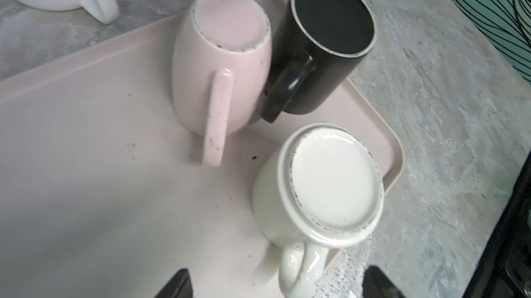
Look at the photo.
To aim at the black mug located at (x=326, y=64), where should the TCP go, across and up or down? Give it in metres.
Answer: 0.04 metres to the right, 0.04 metres up
gripper pushed 0.03 metres where it points... still short of the cream mug located at (x=329, y=182)?
Answer: yes
Could you tell me how far to the left or right the pink mug located at (x=215, y=80) is from the fingers? Give it in metres.
Answer: 0.04 metres to the left
Do you know how far the fingertips are from the tray located at (x=27, y=190)? Give it in metres.
Answer: approximately 0.20 metres
Forward gap along the gripper's pointing direction between gripper tips and the black mug located at (x=326, y=64)? Give it in metres.
Answer: approximately 0.15 metres
Measured only along the gripper's pointing direction, how far away from the fingertips is the pink mug located at (x=215, y=80)? Give it in metres.
Answer: approximately 0.11 metres
